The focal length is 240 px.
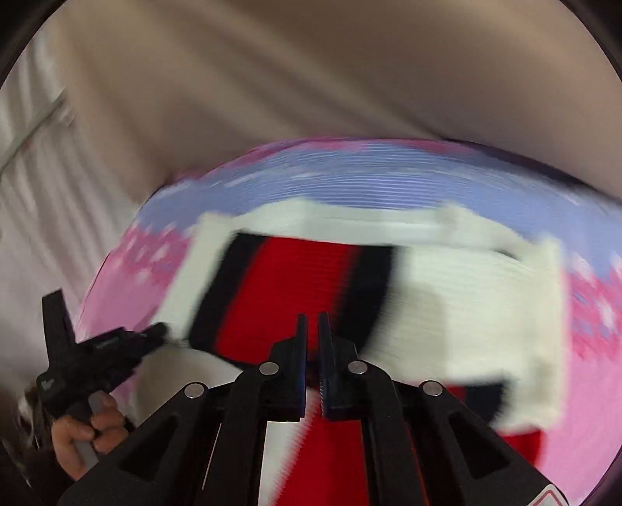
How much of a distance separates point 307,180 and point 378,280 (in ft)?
0.723

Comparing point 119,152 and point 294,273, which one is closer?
point 294,273

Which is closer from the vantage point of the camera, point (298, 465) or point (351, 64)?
point (298, 465)

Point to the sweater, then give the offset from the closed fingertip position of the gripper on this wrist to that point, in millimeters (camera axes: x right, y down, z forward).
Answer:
[296,280], offset (-17, -18, 102)

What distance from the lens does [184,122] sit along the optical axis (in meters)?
0.426

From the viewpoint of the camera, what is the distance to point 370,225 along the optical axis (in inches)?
10.87

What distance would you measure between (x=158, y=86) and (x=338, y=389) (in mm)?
587

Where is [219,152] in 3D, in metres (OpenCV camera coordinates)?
(-0.226, -0.265, 0.513)

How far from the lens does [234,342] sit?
0.710ft

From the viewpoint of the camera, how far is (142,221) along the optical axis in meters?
0.502

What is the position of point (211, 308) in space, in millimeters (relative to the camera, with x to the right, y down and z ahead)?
(-110, 51, 245)

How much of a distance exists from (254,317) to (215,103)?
17.05 inches

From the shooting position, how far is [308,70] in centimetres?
28.6

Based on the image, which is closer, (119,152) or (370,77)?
(370,77)

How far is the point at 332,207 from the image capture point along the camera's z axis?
307mm

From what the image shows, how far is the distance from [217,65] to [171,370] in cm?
49.4

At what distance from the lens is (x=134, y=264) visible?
0.405 meters

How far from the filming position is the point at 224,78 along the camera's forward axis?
0.331m
